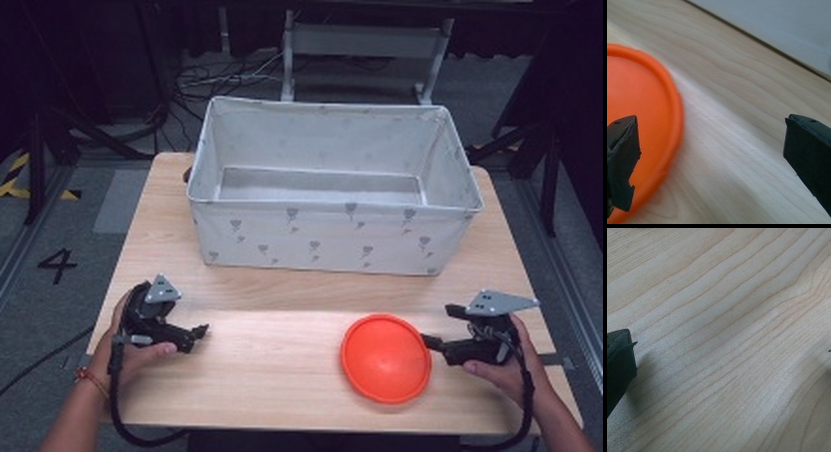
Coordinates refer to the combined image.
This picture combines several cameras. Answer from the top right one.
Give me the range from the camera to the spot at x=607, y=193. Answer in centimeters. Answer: 6.1
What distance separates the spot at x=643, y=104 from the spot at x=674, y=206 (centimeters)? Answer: 8.0
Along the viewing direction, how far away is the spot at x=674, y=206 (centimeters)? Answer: 12.4
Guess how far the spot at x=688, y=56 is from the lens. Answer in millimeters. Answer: 191
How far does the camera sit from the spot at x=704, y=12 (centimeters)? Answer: 22.7
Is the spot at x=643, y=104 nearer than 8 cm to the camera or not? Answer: no
